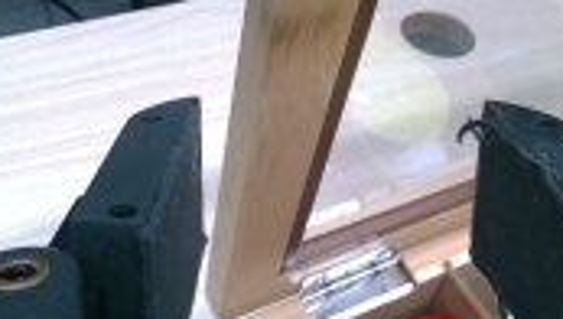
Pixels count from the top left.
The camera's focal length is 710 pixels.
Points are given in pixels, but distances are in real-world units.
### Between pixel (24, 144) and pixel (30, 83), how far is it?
4.7cm

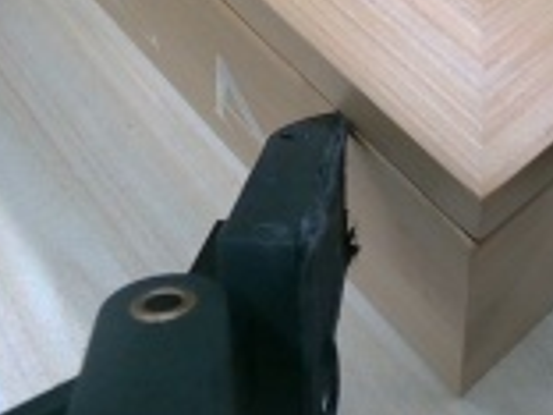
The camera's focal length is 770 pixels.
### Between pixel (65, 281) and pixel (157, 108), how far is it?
4.9cm

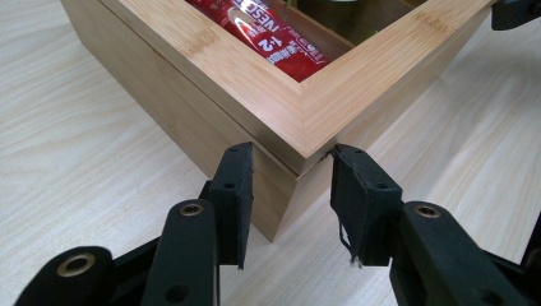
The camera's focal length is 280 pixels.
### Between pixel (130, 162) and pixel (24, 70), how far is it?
12.4cm

